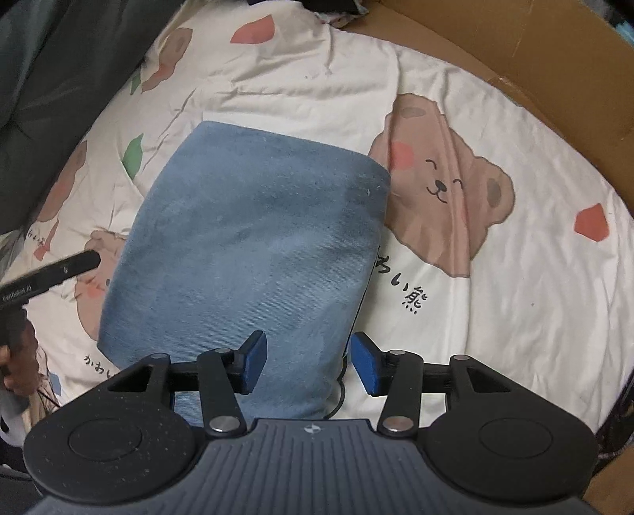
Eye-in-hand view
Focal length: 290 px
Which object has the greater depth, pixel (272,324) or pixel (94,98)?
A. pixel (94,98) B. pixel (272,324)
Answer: A
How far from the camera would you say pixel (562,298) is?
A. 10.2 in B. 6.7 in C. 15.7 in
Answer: A
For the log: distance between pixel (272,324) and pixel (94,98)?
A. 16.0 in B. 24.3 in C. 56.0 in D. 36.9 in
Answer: B
